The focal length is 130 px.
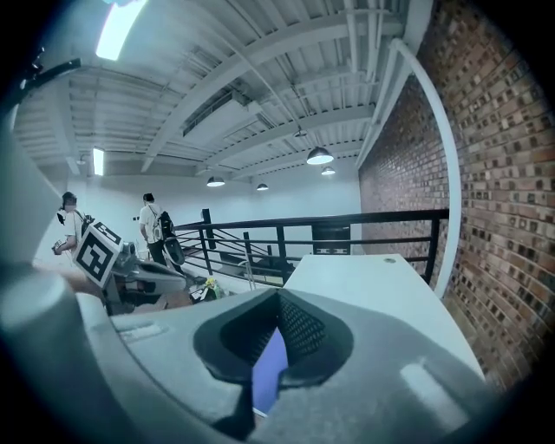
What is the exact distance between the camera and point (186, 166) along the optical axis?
12.959ft

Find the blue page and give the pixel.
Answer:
[270, 373]

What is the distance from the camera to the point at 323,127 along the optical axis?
7.675 feet

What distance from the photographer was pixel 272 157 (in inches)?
190.46

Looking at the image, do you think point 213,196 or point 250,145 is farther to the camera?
point 213,196

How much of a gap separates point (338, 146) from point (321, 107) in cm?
218.2

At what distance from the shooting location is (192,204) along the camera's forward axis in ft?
14.248

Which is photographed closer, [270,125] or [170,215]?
[270,125]

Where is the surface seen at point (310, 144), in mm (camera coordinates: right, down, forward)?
(1064, -2650, 3916)

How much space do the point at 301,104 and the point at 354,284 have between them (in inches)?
115.75

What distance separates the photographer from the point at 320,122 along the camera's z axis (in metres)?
2.273

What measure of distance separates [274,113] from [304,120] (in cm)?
67.8

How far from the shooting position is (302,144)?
3.888m

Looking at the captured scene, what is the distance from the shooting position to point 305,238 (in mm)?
6576

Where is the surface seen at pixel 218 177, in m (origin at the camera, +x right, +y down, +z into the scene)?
(-1.762, -1.371, 3.527)

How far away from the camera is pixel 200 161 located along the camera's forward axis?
3.996 metres

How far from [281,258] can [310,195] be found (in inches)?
206.27

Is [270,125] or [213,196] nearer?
[270,125]
